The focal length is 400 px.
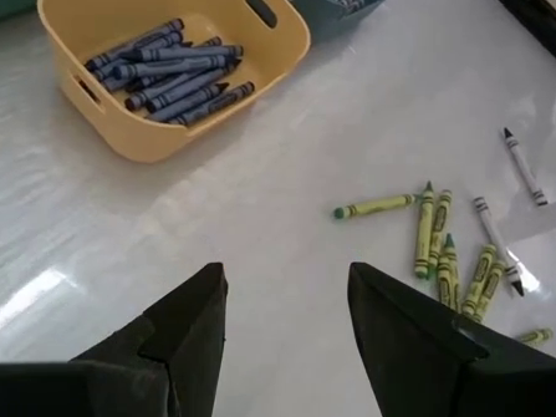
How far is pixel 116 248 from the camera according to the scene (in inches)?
8.65

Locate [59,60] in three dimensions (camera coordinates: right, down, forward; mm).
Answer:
(-118, -80, 208)

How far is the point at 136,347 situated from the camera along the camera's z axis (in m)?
0.061

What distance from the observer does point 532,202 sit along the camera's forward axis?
44.4 cm

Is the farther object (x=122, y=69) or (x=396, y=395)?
(x=122, y=69)

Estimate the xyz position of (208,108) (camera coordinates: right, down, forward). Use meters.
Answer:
(-0.049, -0.069, 0.278)

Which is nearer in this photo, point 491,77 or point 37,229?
point 37,229

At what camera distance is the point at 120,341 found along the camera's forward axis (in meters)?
0.063

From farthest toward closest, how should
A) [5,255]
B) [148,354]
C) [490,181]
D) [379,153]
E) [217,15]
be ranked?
[490,181]
[379,153]
[217,15]
[5,255]
[148,354]

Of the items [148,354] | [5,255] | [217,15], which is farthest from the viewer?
[217,15]

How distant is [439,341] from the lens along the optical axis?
6.6 cm

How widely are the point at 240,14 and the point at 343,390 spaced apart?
271mm

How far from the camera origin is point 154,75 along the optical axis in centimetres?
26.6

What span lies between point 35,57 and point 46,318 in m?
0.163

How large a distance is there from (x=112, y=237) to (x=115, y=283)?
0.027 m

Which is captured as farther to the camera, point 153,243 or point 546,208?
point 546,208

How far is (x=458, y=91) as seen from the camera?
1.526ft

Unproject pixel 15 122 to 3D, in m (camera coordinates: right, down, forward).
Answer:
(-0.151, -0.050, 0.221)

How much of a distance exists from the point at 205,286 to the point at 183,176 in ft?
0.591

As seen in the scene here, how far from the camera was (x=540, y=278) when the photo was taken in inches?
15.64

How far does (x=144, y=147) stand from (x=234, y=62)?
4.49 inches

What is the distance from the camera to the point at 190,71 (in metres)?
0.282

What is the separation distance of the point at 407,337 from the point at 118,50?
261mm
